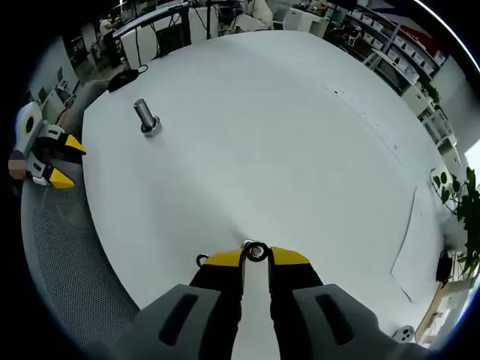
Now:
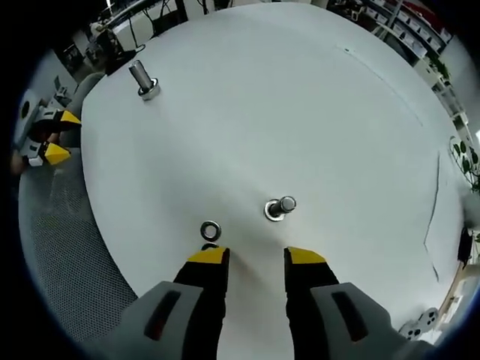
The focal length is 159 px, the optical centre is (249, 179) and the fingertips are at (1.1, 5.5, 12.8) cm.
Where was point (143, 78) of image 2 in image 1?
[146, 117]
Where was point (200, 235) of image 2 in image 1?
[196, 263]
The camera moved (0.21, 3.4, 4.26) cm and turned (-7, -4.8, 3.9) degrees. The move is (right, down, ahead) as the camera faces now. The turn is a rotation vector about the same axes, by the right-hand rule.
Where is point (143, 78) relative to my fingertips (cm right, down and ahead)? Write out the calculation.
In image 1: (146, 117)
Lens distortion: too large to triangulate
Depth by eye: about 15.1 cm
Right of the camera: about -14.9 cm
Down from the camera: about -14.3 cm
From the fingertips = (right, down, depth) - fingertips = (-14.9, -14.3, 15.1) - (1.1, 5.5, 12.8) = (-16.0, -19.8, 2.3) cm
Would closing now pinch that exact spot? no
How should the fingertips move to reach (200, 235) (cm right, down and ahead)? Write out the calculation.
In image 1: (196, 263)
Lens distortion: too large to triangulate
Depth by eye: about 13.8 cm
Right of the camera: about -4.6 cm
Down from the camera: about 5.3 cm
From the fingertips = (right, down, depth) - fingertips = (-4.6, 5.3, 13.8) - (1.1, 5.5, 12.8) = (-5.7, -0.2, 1.0) cm
Would closing now pinch that exact spot? no
